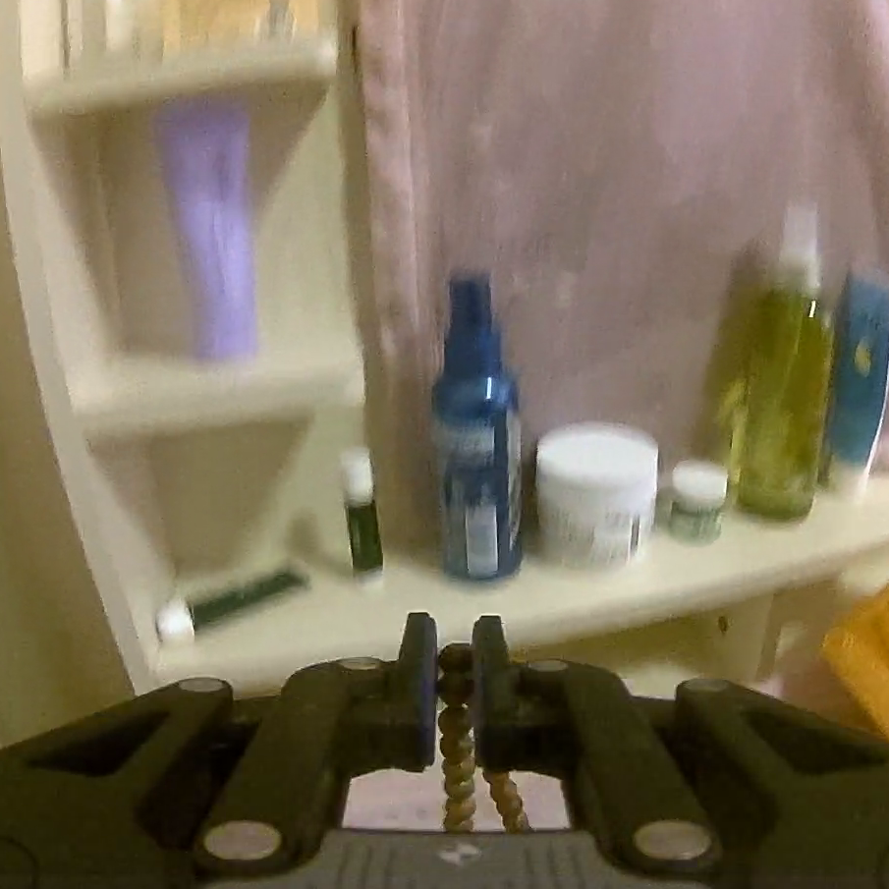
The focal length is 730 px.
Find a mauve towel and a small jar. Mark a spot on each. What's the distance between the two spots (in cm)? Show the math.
Mauve towel: pixel (622, 44), depth ≈ 31.8 cm
Small jar: pixel (698, 488), depth ≈ 39.0 cm
Offset in the image plane ≈ 22.9 cm
Depth offset = 39.0 − 31.8 = 7.2 cm
Distance = √(offset in the image plane² + depth offset²) = √(22.9² + 7.2²) = 24.0 cm
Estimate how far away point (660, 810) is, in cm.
6.3
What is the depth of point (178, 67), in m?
0.222
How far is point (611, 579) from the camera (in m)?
0.368
